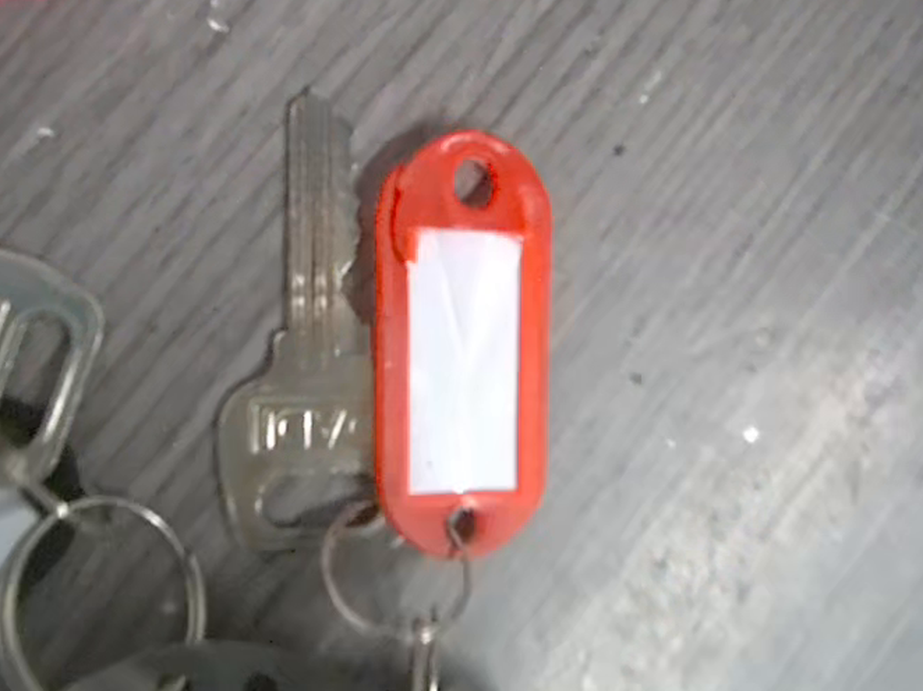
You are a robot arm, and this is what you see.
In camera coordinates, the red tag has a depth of 0.116 m.
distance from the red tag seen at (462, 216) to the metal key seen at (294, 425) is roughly 0.032 m
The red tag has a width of 0.022 m.
